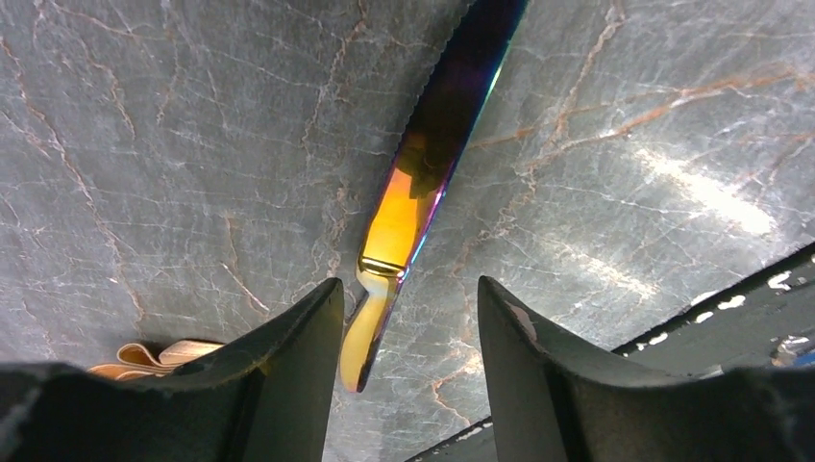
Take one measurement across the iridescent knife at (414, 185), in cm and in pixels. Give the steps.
True size ≈ 1.7 cm
Edge pixels: (389, 174), (442, 197)
Apparent size = sqrt((442 - 389)^2 + (197 - 174)^2) = 58 px
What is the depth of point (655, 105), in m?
0.105
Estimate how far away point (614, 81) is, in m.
0.101
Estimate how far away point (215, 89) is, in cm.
11.0
